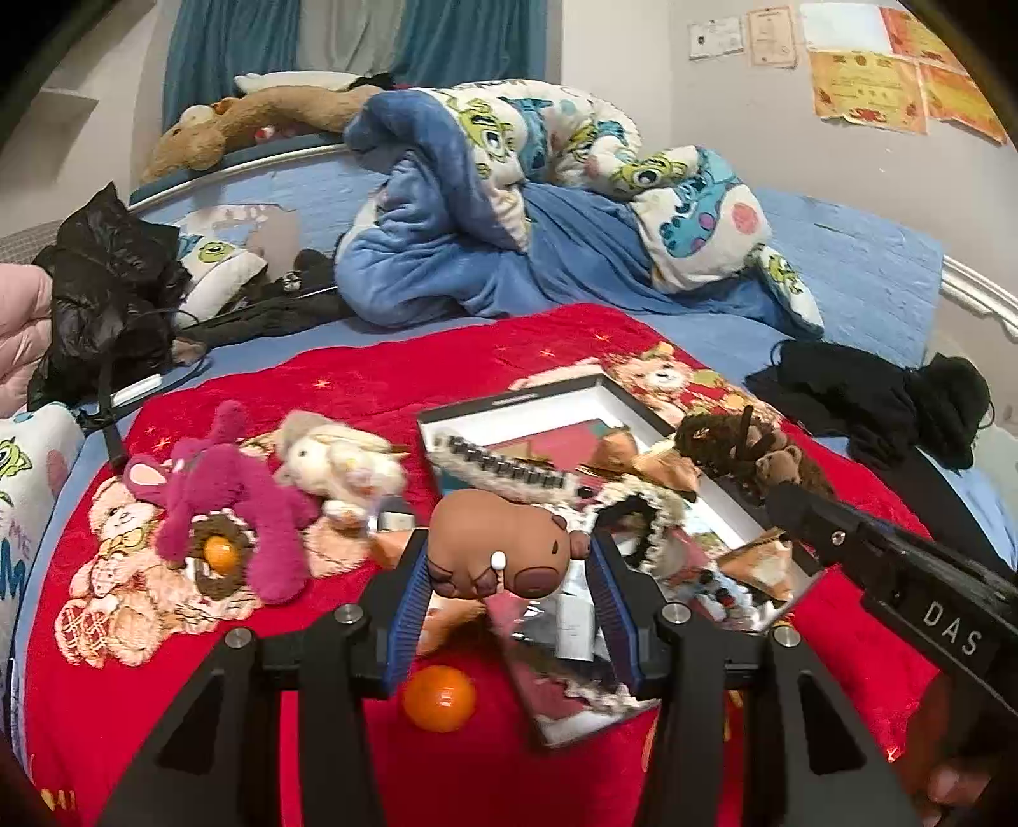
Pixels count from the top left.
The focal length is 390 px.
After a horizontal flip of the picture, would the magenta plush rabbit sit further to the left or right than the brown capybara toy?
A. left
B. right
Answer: B. right
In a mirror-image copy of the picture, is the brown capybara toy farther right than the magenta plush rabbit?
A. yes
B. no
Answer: B. no
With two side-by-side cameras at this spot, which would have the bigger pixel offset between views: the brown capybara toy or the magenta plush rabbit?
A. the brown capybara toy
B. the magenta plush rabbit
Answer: A. the brown capybara toy
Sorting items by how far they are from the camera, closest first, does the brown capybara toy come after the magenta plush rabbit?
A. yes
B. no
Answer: B. no
